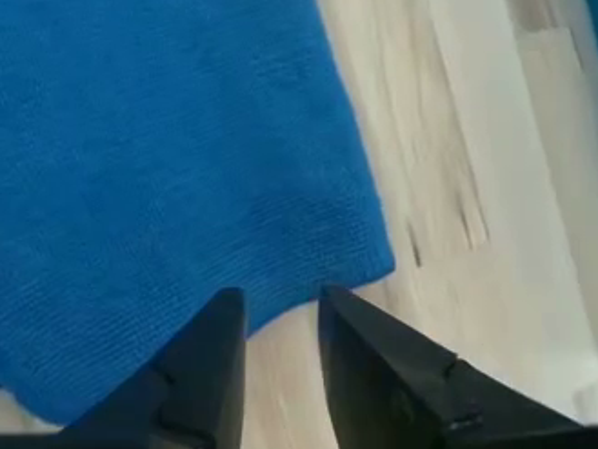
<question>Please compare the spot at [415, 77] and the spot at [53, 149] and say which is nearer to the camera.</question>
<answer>the spot at [53, 149]</answer>
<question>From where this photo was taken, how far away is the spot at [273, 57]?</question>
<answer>~0.184 metres</answer>
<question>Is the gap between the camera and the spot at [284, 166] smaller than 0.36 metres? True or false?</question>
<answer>true</answer>
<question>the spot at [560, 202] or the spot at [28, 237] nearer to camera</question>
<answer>the spot at [28, 237]</answer>
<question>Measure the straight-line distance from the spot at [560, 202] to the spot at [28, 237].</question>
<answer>~0.218 metres</answer>
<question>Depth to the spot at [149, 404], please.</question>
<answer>~0.062 metres</answer>
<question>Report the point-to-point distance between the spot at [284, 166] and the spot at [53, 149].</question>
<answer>~0.069 metres</answer>
